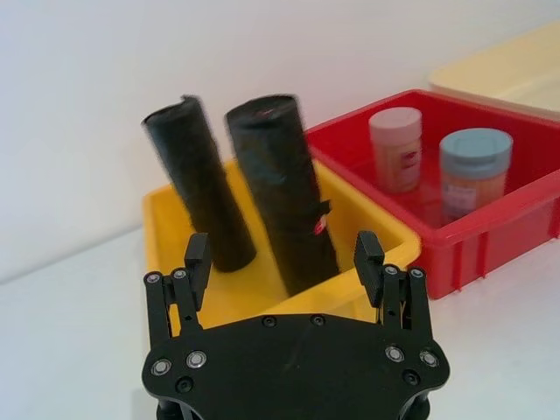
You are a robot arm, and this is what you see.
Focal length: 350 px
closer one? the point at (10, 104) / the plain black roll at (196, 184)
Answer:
the plain black roll at (196, 184)
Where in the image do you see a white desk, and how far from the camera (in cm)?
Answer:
(71, 332), 32.1 centimetres
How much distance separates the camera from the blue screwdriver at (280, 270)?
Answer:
blue screwdriver not visible
